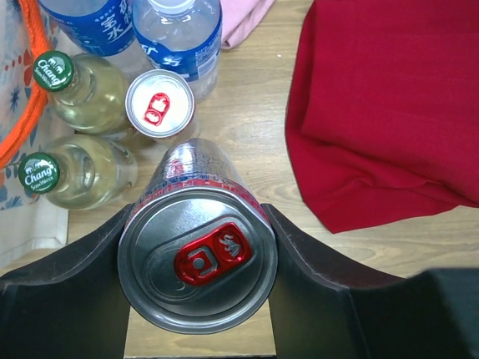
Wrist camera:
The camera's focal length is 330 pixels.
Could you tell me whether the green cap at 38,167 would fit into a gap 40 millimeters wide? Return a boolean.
True
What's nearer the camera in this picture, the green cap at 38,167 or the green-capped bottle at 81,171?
green cap
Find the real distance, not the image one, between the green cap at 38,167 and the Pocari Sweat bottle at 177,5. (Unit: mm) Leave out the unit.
133
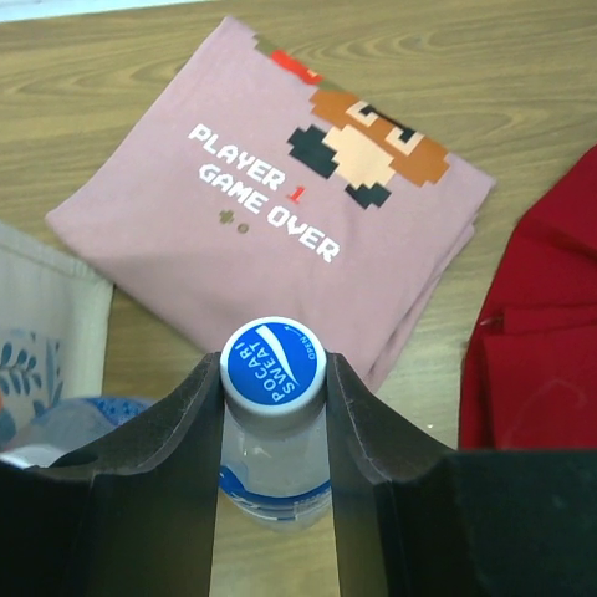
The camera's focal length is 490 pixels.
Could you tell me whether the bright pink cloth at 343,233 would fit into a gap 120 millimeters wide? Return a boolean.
False
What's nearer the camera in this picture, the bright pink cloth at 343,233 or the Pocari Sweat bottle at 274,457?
Pocari Sweat bottle
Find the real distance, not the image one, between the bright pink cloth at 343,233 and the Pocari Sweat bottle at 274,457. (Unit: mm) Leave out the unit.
204
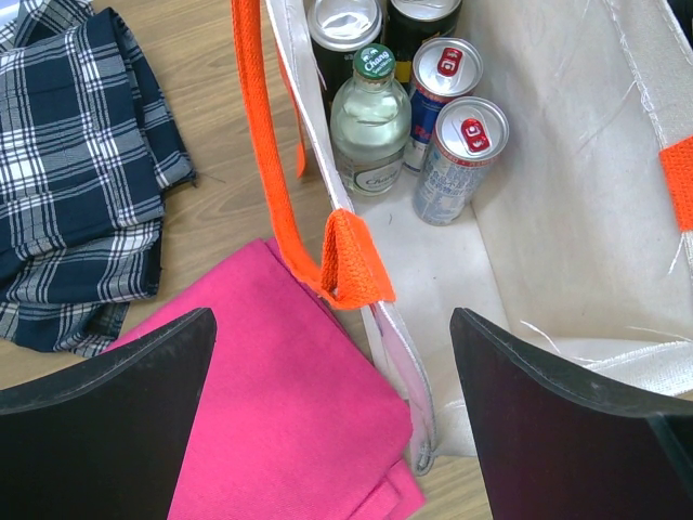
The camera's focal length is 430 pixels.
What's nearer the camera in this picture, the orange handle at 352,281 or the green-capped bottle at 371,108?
orange handle
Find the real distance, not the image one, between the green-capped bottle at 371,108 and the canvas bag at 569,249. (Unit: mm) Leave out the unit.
165
